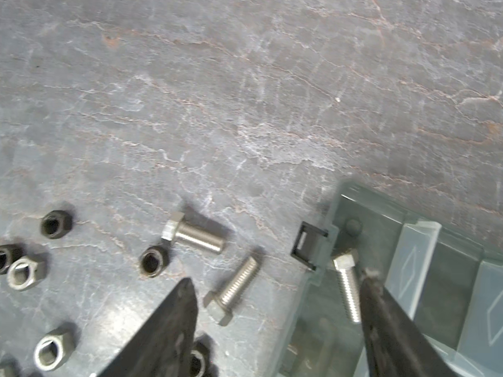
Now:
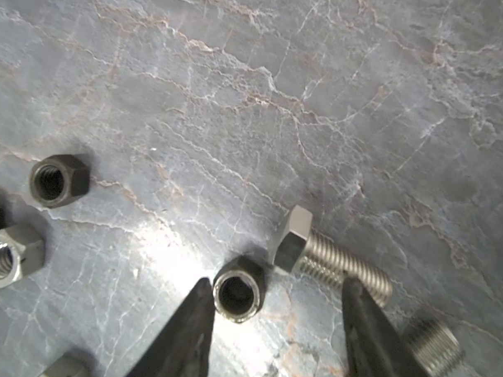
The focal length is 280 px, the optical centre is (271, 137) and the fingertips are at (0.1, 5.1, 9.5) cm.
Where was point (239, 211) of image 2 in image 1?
[153, 223]
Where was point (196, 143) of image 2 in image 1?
[129, 192]
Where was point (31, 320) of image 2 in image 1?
[37, 311]
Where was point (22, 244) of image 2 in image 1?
[35, 262]
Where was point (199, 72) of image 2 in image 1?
[129, 156]
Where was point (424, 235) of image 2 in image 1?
[243, 216]
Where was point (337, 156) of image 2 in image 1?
[199, 185]
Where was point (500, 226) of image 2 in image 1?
[276, 204]
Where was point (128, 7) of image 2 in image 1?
[92, 130]
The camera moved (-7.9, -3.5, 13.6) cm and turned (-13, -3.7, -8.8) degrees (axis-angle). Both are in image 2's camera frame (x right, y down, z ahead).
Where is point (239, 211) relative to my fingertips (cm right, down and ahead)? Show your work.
In image 1: (153, 223)
Lens distortion: small, but non-square pixels can throw off triangulation
Depth by eye: about 12.9 cm
Right of the camera: about -1.5 cm
Down from the camera: about 3.2 cm
Offset = (right, down, depth) - fingertips = (-1.5, 3.2, 12.9) - (0.1, 5.1, 9.5) = (-1.6, -1.9, 3.4) cm
Between the fingers? no
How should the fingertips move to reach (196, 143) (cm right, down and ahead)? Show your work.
In image 1: (129, 192)
Lens distortion: small
With the camera's turn undone = (129, 192) rotated by (13, 3.7, 8.8) degrees = (151, 107)
Disparity in x = 151 - 196 = -45 px
Pixels from centre = 151 - 271 = -120 px
Depth = (focal length * move right - pixels from centre * move ahead) / disparity = (280 * (-7.9) - (-120) * 13.6) / (-45) = (-2212 - (-1632)) / (-45) = -580 / (-45) = 12.9 cm
Right of the camera = (x - centre x) * depth / focal length = (196 - 271) * 12.9 / 280 = -3.5 cm
Down from the camera = (y - centre y) * depth / focal length = (143 - 137) * 12.9 / 280 = 0.3 cm
Offset = (right, down, depth) - fingertips = (-3.5, 0.3, 12.9) - (0.1, 5.1, 9.5) = (-3.6, -4.8, 3.4) cm
Between the fingers? no
